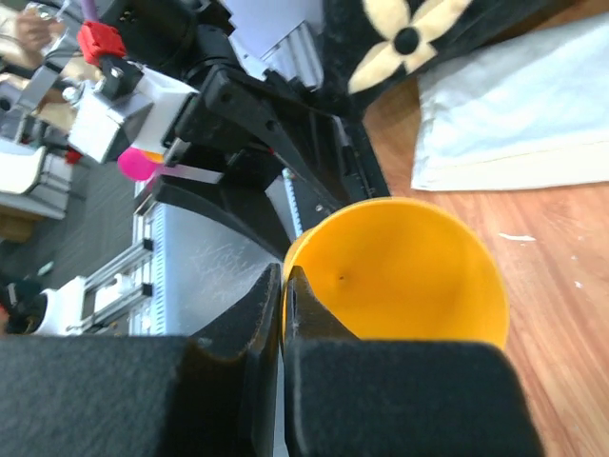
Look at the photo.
Prompt: What's the distance between the spot at pixel (x=547, y=208) and the spot at pixel (x=422, y=311)? Give it in cm. Return JSON.
Response: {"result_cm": 30.5}

Prompt: Tell me how far into the scene the spot at pixel (x=217, y=274) sits, measured from the camera. Give it in cm. Return JSON.
Response: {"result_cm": 66.9}

Prompt: For this image, is the spot at pixel (x=422, y=311) less than 30 cm away from the camera? Return JSON.
Response: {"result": true}

